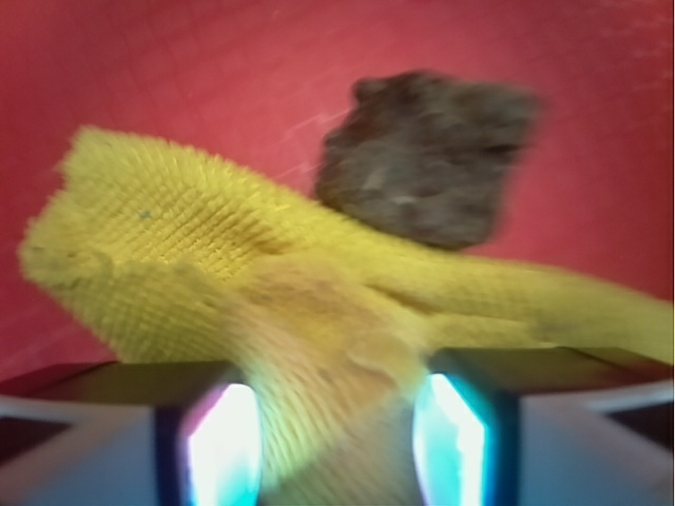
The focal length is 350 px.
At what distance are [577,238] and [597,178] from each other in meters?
0.017

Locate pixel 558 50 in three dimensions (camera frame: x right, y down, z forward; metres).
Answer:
(0.062, -0.055, 0.084)

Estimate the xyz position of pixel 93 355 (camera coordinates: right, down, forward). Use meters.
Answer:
(-0.054, 0.023, 0.079)

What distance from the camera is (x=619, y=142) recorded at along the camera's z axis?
8.3 cm

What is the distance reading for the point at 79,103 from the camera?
0.268 feet

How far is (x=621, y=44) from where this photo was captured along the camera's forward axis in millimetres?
85

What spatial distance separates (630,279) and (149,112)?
0.126 meters

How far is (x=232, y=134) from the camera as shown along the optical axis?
0.269ft

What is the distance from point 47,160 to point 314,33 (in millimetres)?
73

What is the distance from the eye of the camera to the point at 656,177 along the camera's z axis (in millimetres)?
83

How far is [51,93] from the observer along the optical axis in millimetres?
82

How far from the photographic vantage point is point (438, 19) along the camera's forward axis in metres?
0.084

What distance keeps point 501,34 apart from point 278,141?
0.064 meters

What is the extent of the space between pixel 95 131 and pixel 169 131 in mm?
18

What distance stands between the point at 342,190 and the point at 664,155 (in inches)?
3.67

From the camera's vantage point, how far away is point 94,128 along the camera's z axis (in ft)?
0.265

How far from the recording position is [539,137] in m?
0.082

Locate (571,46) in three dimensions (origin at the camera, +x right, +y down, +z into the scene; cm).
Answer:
(6.6, -5.6, 8.4)
